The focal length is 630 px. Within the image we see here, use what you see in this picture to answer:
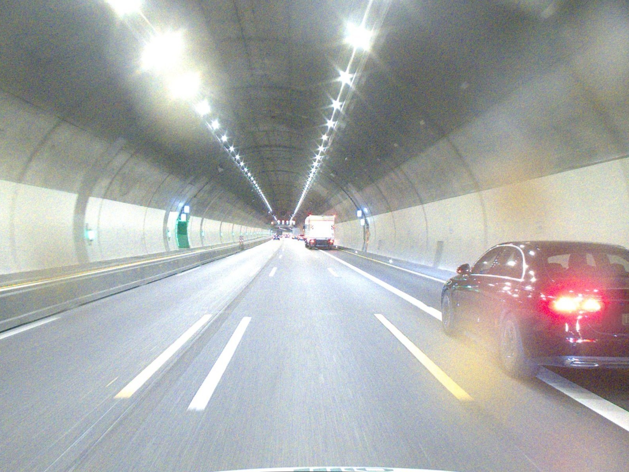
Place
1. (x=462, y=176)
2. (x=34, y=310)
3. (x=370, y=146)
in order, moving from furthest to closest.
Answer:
(x=370, y=146) → (x=462, y=176) → (x=34, y=310)

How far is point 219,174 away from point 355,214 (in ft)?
49.2

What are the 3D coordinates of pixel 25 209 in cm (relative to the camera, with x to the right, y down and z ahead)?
(-1061, -92, 2324)

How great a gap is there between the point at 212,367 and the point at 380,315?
5789 millimetres

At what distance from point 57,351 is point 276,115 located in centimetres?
3005

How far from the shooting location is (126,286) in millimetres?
17299

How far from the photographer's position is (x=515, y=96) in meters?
15.9

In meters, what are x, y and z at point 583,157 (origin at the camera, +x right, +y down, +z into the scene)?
(6.13, -1.70, 14.50)

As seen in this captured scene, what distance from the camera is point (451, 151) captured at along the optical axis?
922 inches

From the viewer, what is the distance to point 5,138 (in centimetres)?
1993

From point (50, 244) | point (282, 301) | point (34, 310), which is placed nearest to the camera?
point (34, 310)

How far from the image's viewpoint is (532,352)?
664cm

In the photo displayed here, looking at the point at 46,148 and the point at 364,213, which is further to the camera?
the point at 364,213

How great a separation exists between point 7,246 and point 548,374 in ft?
66.1

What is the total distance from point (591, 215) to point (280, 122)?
87.4 ft

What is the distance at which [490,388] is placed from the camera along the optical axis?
21.6 feet

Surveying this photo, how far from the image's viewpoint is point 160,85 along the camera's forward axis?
84.9ft

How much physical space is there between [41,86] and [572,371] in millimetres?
18285

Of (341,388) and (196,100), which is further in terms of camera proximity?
(196,100)

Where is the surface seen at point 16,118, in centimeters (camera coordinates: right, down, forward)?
(-928, -347, 1968)

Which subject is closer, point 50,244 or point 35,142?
point 35,142

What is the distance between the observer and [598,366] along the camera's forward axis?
215 inches

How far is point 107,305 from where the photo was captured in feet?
42.4
